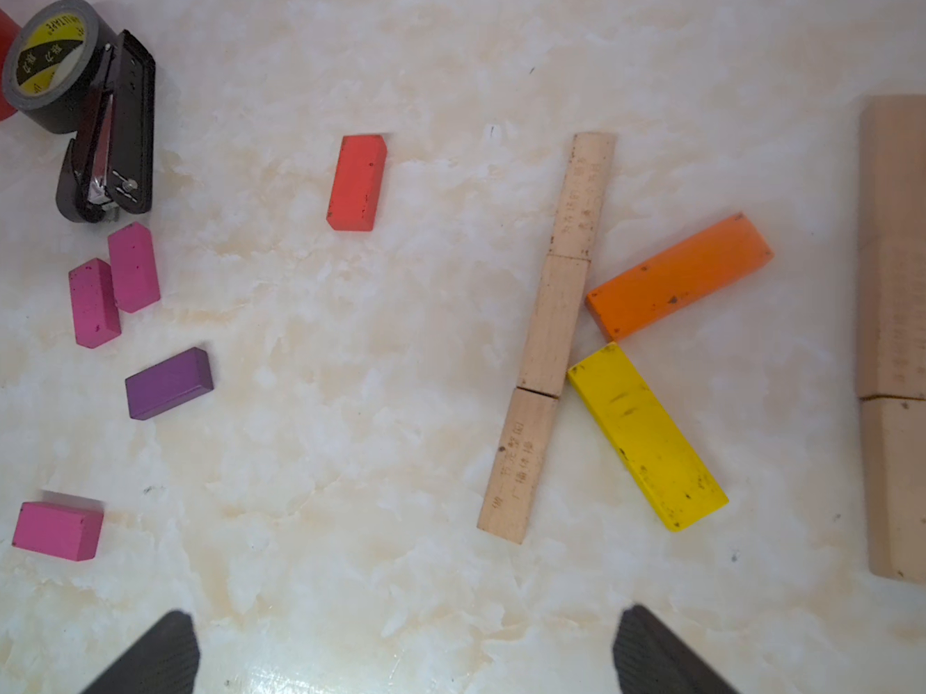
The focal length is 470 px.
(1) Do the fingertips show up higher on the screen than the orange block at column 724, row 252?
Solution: No.
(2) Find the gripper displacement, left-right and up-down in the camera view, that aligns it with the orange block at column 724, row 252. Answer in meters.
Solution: To line the gripper up with the orange block at column 724, row 252, it should move 0.17m to the right and 0.03m up.
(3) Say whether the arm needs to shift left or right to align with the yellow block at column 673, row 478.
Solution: Aligning the TCP with the yellow block at column 673, row 478 requires a shift to the right.
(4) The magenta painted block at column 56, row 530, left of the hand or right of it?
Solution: In this image, the magenta painted block at column 56, row 530 sits on the gripper's left.
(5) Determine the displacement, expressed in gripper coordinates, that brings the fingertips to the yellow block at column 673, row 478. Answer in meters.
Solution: In the end effector's own frame, reaching the yellow block at column 673, row 478 takes a move of 0.14m to the right, 0.06m down and 0.12m forward.
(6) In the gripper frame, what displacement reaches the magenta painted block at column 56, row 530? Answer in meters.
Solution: Measured from the fingertips in the tool frame, the magenta painted block at column 56, row 530 lies 0.24m to the left, 0.15m down and 0.18m forward.
